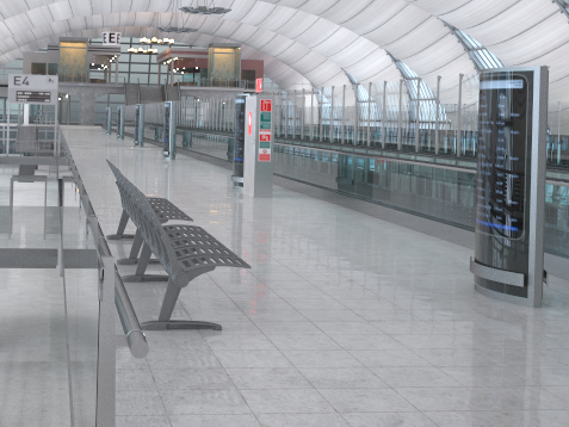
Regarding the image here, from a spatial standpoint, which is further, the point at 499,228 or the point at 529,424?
the point at 499,228

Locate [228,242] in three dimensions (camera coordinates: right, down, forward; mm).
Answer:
(-637, 326, 12010)

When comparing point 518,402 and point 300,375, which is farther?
point 300,375

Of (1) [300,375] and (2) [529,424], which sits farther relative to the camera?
(1) [300,375]

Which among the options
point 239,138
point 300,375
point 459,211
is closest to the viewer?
point 300,375

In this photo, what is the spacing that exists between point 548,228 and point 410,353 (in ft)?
14.6

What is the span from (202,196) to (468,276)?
932 cm

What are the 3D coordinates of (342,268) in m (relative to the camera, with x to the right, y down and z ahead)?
(0.55, 0.52, 10.24)

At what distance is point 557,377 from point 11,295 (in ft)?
106

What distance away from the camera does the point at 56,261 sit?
2551 cm

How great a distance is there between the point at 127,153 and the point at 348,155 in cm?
2177

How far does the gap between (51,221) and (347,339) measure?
4729 centimetres

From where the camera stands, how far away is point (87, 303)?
10.9ft

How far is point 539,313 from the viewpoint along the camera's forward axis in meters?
8.26

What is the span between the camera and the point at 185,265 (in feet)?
23.9

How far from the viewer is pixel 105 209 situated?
51.2 feet

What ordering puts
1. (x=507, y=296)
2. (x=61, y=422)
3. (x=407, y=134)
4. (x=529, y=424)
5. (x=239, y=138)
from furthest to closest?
(x=61, y=422), (x=239, y=138), (x=407, y=134), (x=507, y=296), (x=529, y=424)

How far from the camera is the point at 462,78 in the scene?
1681 centimetres

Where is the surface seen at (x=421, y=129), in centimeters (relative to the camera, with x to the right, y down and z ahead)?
(239, -148, 1862)

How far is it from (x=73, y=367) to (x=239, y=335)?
7.01ft

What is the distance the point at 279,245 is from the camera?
12.0 meters

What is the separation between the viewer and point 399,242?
41.4 ft

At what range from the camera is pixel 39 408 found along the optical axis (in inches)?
905
